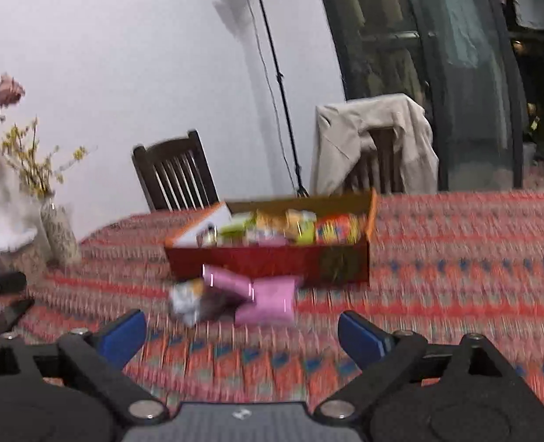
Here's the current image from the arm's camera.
Between the surface at [321, 197] and the surface at [186, 10], the greater distance from the camera belongs to the surface at [186, 10].
The direct distance between the surface at [20, 192] and the surface at [496, 236] works out to 43.6 inches.
The depth of the surface at [496, 236] is 18.5 inches.
The camera's distance to the surface at [315, 66] is greater than its distance to the surface at [20, 192] by 47.6 inches.
Between the surface at [436, 14] and the surface at [138, 249], the object deeper in the scene is the surface at [436, 14].
